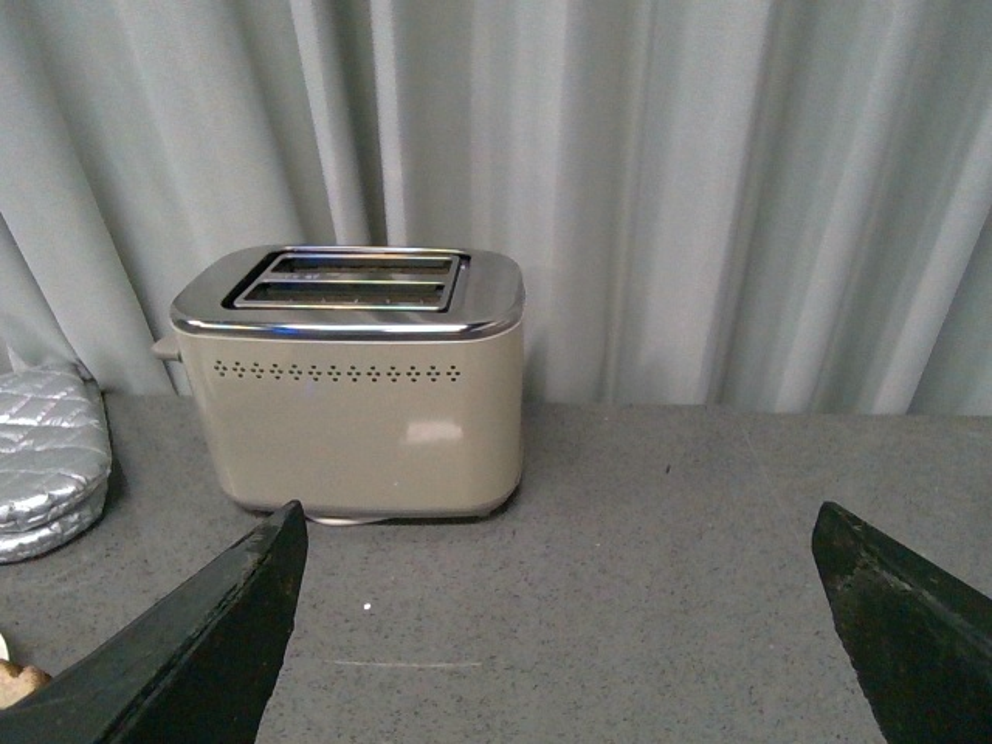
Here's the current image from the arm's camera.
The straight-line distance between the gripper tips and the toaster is 333 millimetres.
